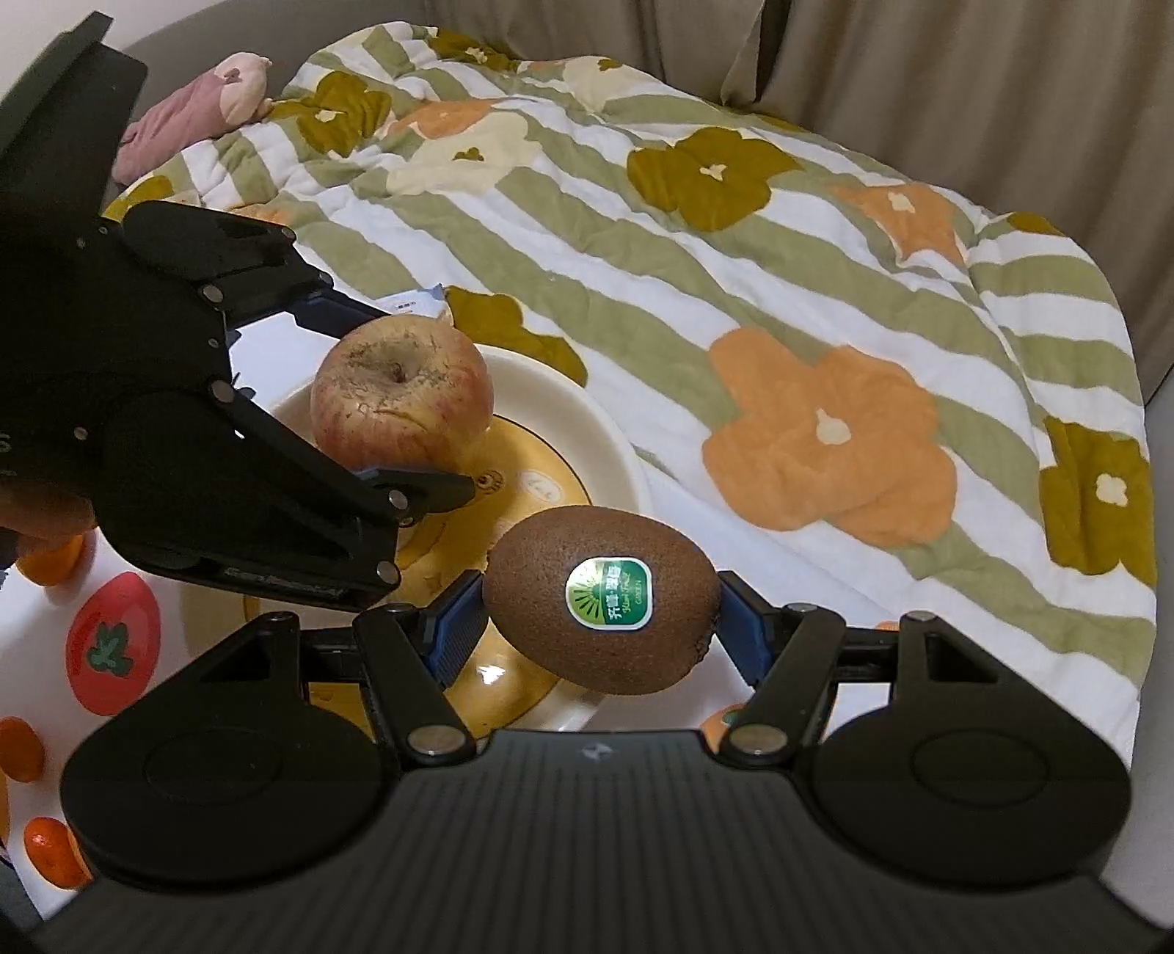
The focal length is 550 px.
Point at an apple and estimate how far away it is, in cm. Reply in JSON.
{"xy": [401, 392], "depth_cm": 17.6}
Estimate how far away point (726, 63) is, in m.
0.83
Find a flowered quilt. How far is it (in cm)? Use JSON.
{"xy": [894, 376], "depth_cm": 50.5}
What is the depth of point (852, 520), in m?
0.43
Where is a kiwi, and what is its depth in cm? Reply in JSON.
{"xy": [601, 594], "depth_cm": 11.5}
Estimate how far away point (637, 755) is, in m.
0.06
